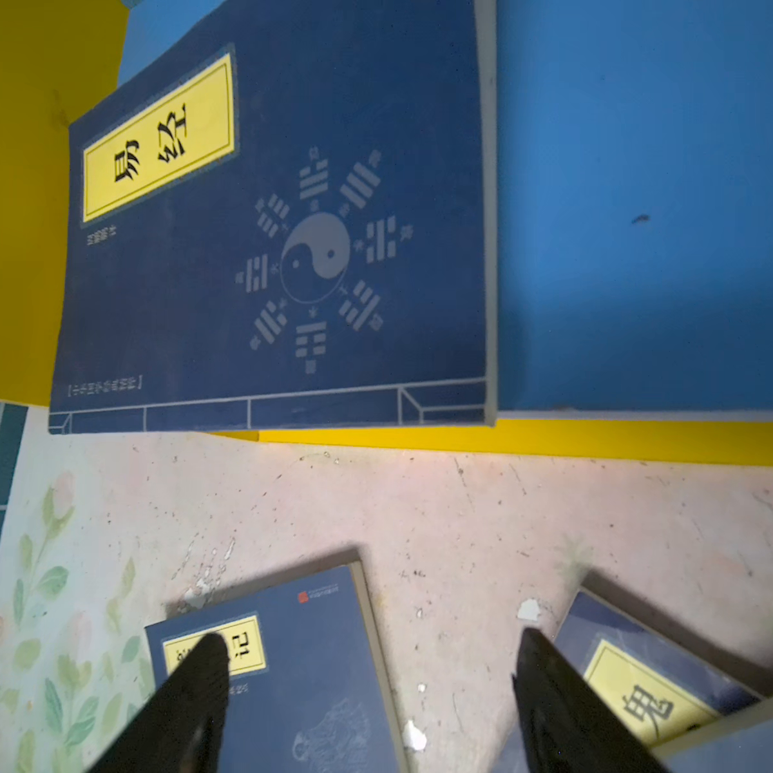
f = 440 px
Operator: To give the yellow base strip at 672,445 more sideways clearance from the navy yin-yang book at 276,234, which way should the yellow base strip at 672,445 be slid in the image, right or left?
Robot: Right.
Operator: After img = np.flipud(img), which side of the yellow base strip at 672,445 is the navy yin-yang book at 276,234 on, left or right?
Robot: Left.
Operator: If this photo were converted to a disparity image with closer points shown lighter, which would be darker, the yellow base strip at 672,445 or the navy yin-yang book at 276,234?
Robot: The yellow base strip.
Operator: If they were matching objects, which would take up more pixels in this wrist-camera shot, the yellow base strip at 672,445 or the navy yin-yang book at 276,234?
Robot: The navy yin-yang book.
Operator: If you read the image row by row starting at the top edge, which of the yellow base strip at 672,445 or the navy yin-yang book at 276,234 comes up first?
Robot: The navy yin-yang book.
